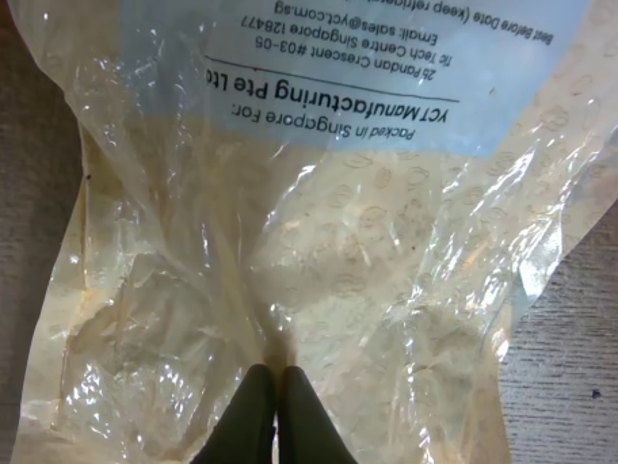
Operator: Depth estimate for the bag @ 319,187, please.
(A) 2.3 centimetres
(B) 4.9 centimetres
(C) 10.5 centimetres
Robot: C
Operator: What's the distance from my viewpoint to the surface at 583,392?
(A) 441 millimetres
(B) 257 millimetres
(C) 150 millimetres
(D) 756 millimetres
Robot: C
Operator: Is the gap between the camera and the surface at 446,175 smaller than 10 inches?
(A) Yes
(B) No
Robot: A
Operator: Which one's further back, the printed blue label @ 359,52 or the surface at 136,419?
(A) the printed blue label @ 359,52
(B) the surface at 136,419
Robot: B
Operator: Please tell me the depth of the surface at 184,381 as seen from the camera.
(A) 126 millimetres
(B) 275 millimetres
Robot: A
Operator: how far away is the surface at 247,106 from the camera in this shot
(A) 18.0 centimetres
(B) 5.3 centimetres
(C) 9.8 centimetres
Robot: C
